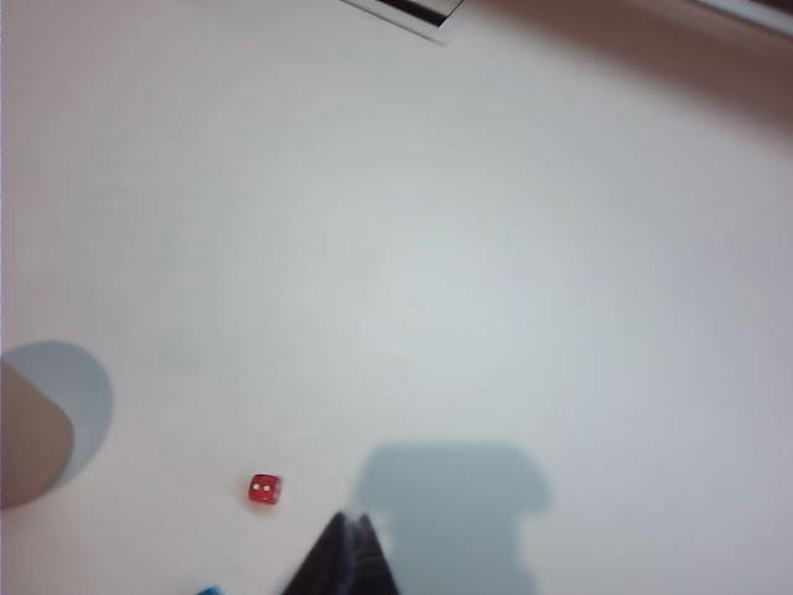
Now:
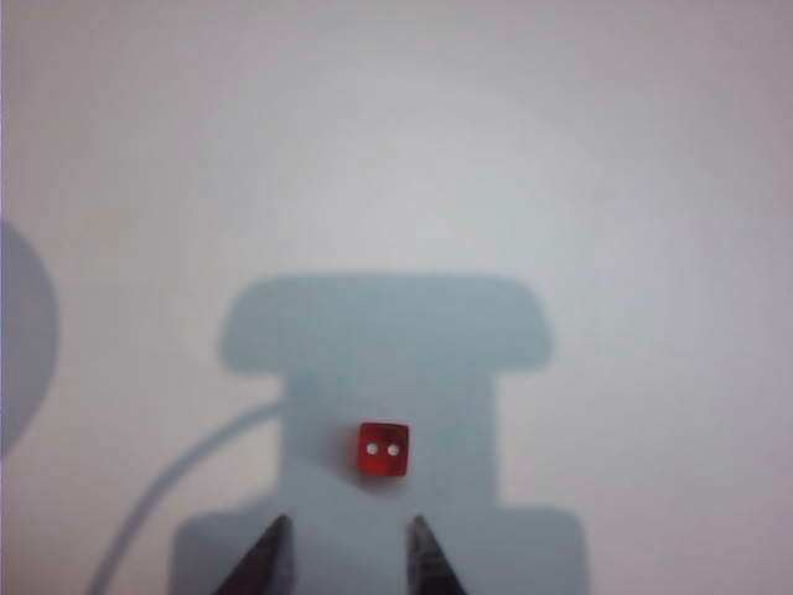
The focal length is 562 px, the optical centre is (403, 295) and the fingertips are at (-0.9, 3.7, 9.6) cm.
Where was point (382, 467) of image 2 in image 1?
[261, 498]
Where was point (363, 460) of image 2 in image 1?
[251, 493]
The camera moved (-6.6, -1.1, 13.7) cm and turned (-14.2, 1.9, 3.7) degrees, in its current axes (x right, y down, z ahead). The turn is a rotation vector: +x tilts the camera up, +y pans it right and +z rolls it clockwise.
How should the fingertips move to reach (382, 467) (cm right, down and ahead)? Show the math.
Match in image 1: (261, 498)
Lens distortion: small
Corrected for the turn = (261, 498) rotated by (14.2, -1.9, -3.7) degrees = (258, 361)
Parallax in x = 258 - 382 = -124 px
Pixels from centre = 258 - 403 = -145 px
Depth = (focal length * move right - pixels from centre * move ahead) / parallax = (562 * (-6.6) - (-145) * 13.7) / (-124) = (-3709.2 - (-1986.5)) / (-124) = -1722.7 / (-124) = 13.9 cm
Right of the camera = (x - centre x) * depth / focal length = (382 - 403) * 13.9 / 562 = -0.5 cm
Down from the camera = (y - centre y) * depth / focal length = (467 - 295) * 13.9 / 562 = 4.3 cm
Offset = (right, down, depth) - fingertips = (-0.5, 4.3, 13.9) - (-0.9, 3.7, 9.6) = (0.4, 0.6, 4.3) cm
Would closing now pinch that exact spot? no
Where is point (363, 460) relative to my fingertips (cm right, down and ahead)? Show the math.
Match in image 1: (251, 493)
Lens distortion: small
Corrected for the turn = (251, 493) rotated by (14.2, -1.9, -3.7) degrees = (248, 357)
Parallax in x = 248 - 363 = -115 px
Pixels from centre = 248 - 403 = -155 px
Depth = (focal length * move right - pixels from centre * move ahead) / parallax = (562 * (-6.6) - (-155) * 13.7) / (-115) = (-3709.2 - (-2123.5)) / (-115) = -1585.7 / (-115) = 13.8 cm
Right of the camera = (x - centre x) * depth / focal length = (363 - 403) * 13.8 / 562 = -1.0 cm
Down from the camera = (y - centre y) * depth / focal length = (460 - 295) * 13.8 / 562 = 4.1 cm
Offset = (right, down, depth) - fingertips = (-1.0, 4.1, 13.8) - (-0.9, 3.7, 9.6) = (-0.1, 0.4, 4.2) cm
Would closing now pinch that exact spot? no
